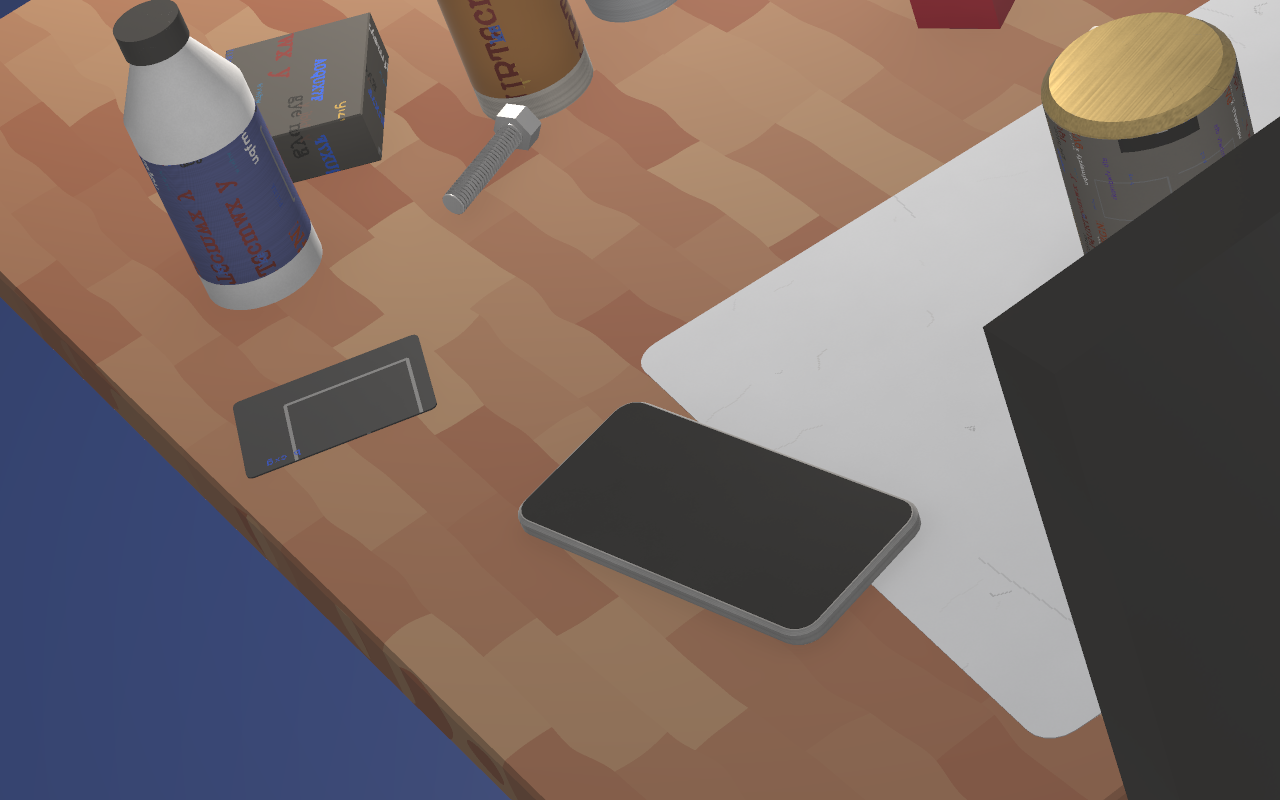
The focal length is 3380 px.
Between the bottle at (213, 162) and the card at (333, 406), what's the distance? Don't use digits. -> twelve centimetres
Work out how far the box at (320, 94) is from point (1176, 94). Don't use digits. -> forty-eight centimetres
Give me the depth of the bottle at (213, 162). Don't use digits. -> one hundred forty-six centimetres
